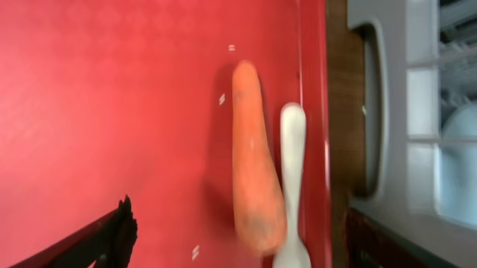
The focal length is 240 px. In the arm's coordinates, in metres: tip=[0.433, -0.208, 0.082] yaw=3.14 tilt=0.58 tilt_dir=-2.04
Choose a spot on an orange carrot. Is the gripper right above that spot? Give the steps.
Orange carrot: pixel (258, 205)
Where the gripper would land: (204, 187)
Offset right in the picture ~ 0.029 m
Offset up in the picture ~ -0.008 m
Picture right, in the arm's axes = (cos(yaw), sin(yaw)) = (cos(3.14), sin(3.14)) = (-1.000, 0.002)
Picture up, in the arm's axes = (-sin(yaw), cos(yaw)) = (-0.002, -1.000)
Move = offset right * picture right + offset up * picture up = 0.029 * (-1.000, 0.002) + (-0.008) * (-0.002, -1.000) = (-0.029, 0.008) m
Target = tip + move = (0.433, -0.208) + (-0.029, 0.008) = (0.404, -0.200) m
Length of the move = sqrt((-0.029)**2 + 0.008**2) = 0.030 m
Lined up (within 0.02 m)? 0.030 >= 0.02, so no
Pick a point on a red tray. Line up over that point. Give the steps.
Red tray: pixel (116, 66)
Where the gripper would land: (204, 187)
Offset right in the picture ~ -0.061 m
Offset up in the picture ~ 0.082 m
Picture right, in the arm's axes = (cos(yaw), sin(yaw)) = (cos(3.14), sin(3.14)) = (-1.000, 0.002)
Picture up, in the arm's axes = (-sin(yaw), cos(yaw)) = (-0.002, -1.000)
Move = offset right * picture right + offset up * picture up = -0.061 * (-1.000, 0.002) + 0.082 * (-0.002, -1.000) = (0.061, -0.082) m
Target = tip + move = (0.433, -0.208) + (0.061, -0.082) = (0.494, -0.290) m
Length of the move = sqrt(0.061**2 + (-0.082)**2) = 0.102 m
Lined up already (within 0.02 m)? 0.102 >= 0.02, so no
